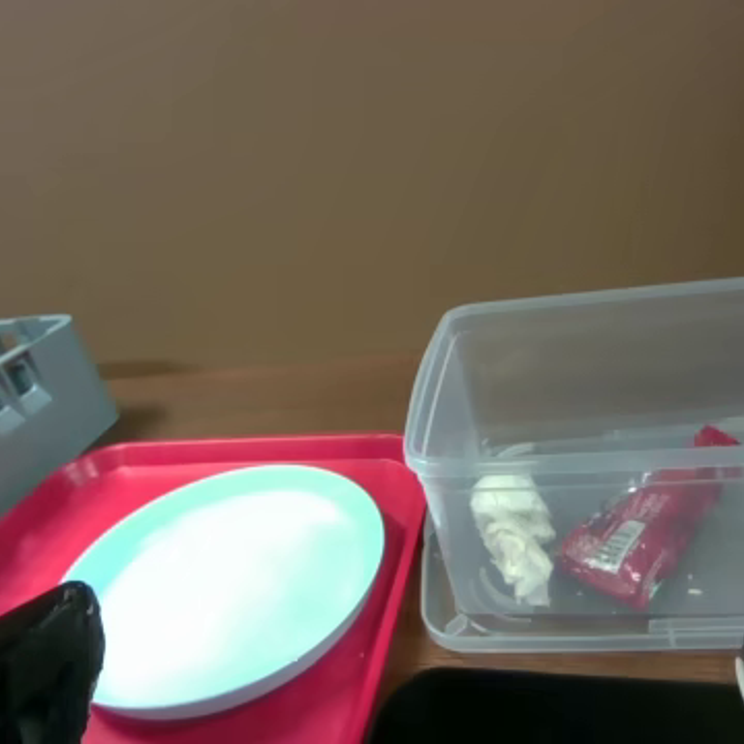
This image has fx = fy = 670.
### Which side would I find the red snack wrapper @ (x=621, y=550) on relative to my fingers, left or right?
right

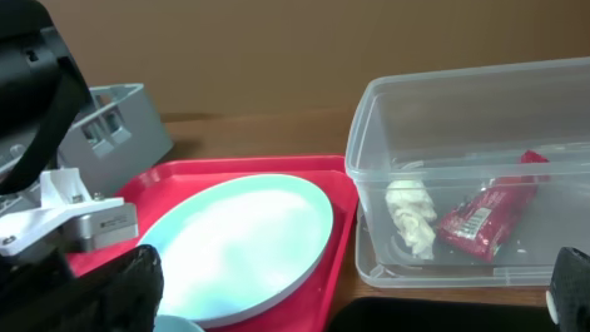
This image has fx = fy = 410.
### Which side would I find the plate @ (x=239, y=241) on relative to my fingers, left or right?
left

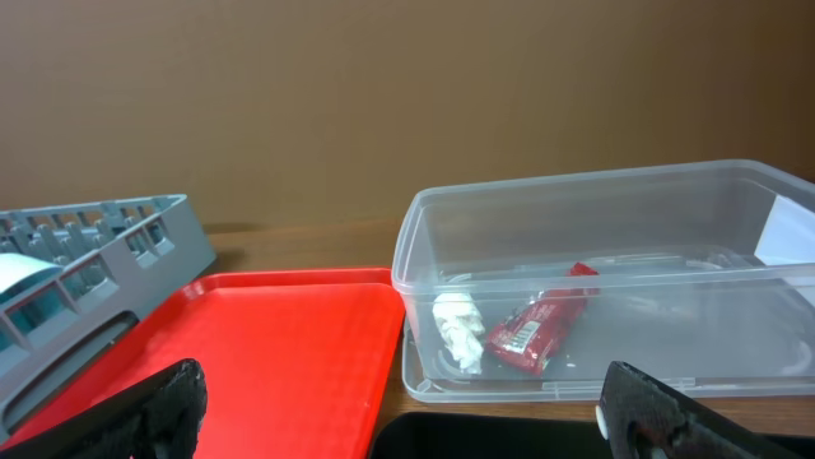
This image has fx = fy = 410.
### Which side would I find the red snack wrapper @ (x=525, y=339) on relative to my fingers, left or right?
right

